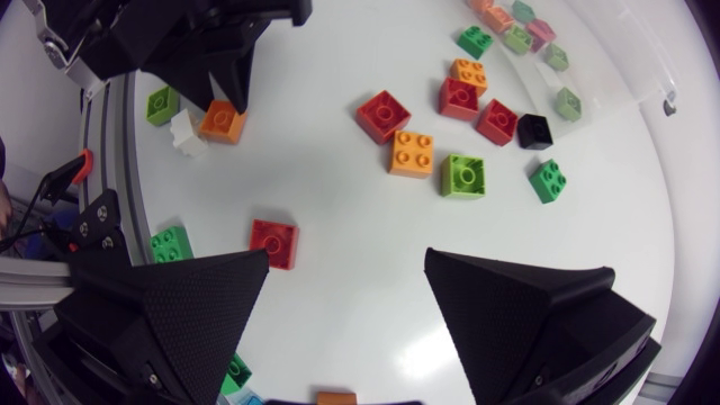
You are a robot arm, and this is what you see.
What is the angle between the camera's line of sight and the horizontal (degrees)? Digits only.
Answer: 80
